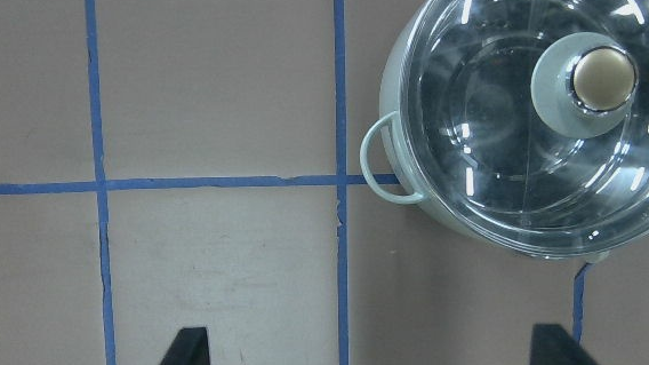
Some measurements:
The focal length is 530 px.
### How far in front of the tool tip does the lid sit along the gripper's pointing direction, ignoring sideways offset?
Around 0.216 metres to go.

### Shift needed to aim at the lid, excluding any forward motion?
Shift it 0.125 metres right and 0.063 metres up.

